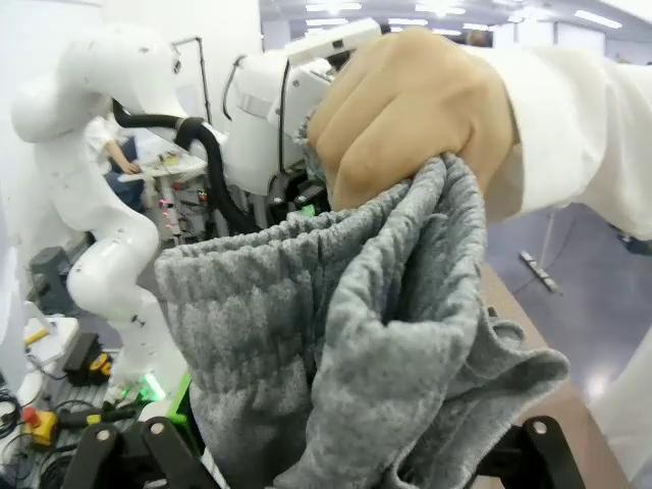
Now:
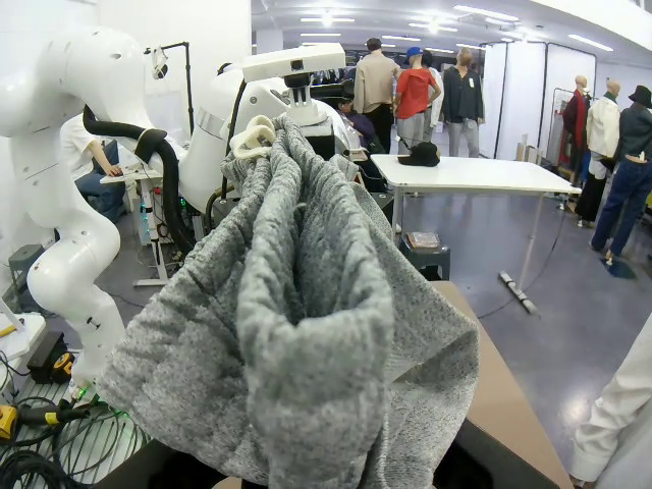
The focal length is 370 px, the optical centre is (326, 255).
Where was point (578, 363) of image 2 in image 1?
[601, 340]
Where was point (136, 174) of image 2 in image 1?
[154, 171]
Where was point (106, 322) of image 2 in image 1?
[150, 319]
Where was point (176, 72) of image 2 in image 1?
[190, 68]
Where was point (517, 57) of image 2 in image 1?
[525, 37]
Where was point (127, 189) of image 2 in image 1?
[145, 187]
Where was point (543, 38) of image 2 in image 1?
[551, 16]
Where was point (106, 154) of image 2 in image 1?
[124, 152]
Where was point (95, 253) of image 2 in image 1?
[136, 250]
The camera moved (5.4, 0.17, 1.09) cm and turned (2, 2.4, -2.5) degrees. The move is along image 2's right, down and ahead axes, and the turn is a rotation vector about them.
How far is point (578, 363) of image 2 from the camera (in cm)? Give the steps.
Same point in image 1: (601, 340)
Lens distortion: too large to triangulate
Depth ≈ 170.0 cm
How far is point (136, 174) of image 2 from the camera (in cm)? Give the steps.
Same point in image 1: (154, 171)
Lens distortion: too large to triangulate
Depth ≈ 201.8 cm
